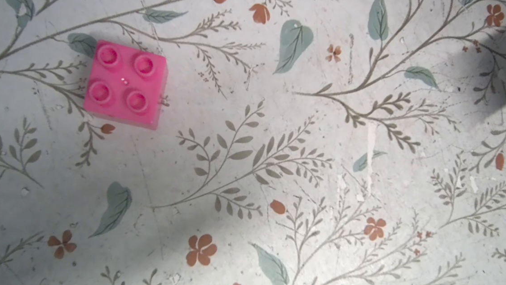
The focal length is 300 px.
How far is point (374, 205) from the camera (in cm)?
18.4
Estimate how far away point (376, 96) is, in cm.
18.8
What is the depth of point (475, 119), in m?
0.202
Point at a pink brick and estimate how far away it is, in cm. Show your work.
Pixel: (128, 72)
Edge pixels: (89, 76), (161, 93)
Apparent size = √((161 - 89)² + (93 - 76)²) = 74 px
Physical size ≈ 3.3 cm
Depth = focal length × physical size / apparent size = 300 × 3.3 / 74 = 13.4 cm
